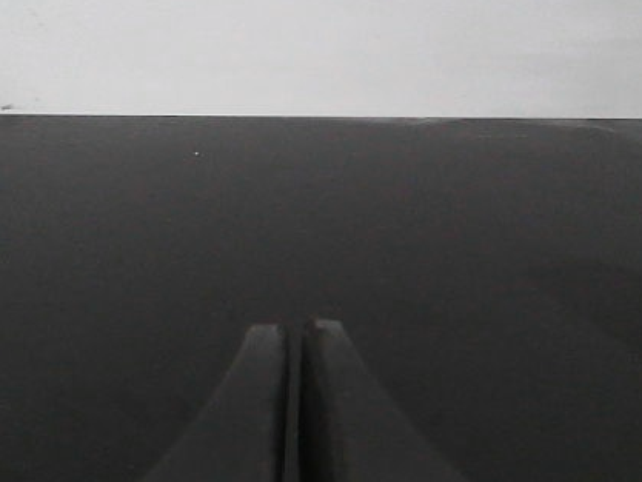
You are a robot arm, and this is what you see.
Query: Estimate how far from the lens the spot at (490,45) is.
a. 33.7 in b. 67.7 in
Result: a.
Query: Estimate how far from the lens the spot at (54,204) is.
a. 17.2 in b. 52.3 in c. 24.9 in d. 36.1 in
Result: c.
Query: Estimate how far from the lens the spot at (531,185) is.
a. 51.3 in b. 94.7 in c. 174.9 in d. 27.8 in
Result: d.
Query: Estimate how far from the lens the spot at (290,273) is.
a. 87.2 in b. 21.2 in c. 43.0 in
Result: b.
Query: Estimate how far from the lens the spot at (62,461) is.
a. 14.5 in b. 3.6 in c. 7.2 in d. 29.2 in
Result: a.
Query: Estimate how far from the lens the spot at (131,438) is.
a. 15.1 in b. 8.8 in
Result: a.
